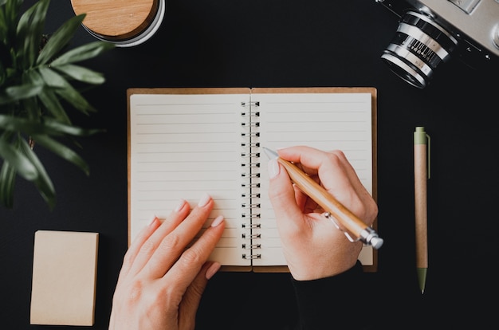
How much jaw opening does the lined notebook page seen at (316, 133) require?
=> Around 9.9 centimeters, I'd say.
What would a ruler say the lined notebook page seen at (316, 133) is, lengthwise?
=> My estimate is 15.4 centimeters.
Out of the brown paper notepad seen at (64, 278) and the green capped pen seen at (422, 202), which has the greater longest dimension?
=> The green capped pen is bigger.
